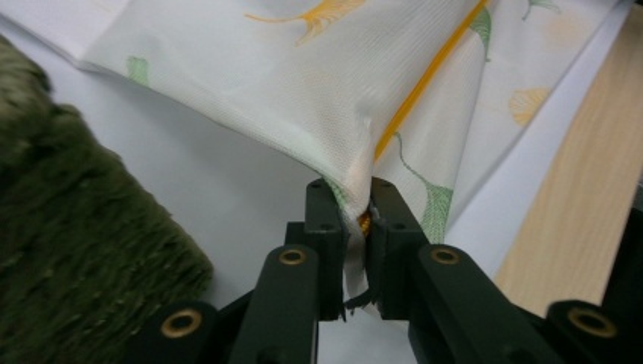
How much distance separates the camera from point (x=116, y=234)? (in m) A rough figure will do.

0.08 metres

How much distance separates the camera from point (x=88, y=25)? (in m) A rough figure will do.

0.23 metres

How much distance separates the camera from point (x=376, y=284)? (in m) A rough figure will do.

0.08 metres

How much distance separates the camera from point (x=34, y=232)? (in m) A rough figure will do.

0.06 metres

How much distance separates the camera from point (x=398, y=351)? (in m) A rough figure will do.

0.15 metres

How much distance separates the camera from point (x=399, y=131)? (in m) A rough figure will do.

0.20 metres

